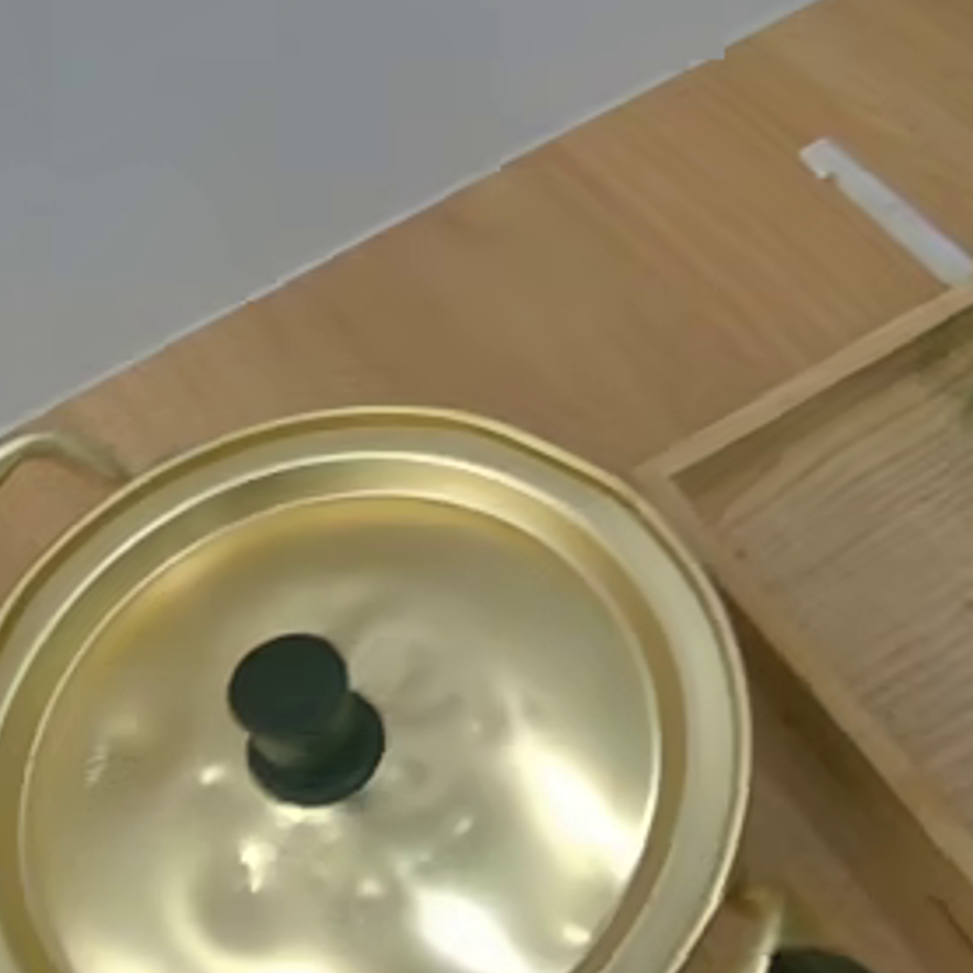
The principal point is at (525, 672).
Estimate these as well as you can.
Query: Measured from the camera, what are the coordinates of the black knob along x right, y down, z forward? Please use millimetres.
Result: (-38, 12, 250)
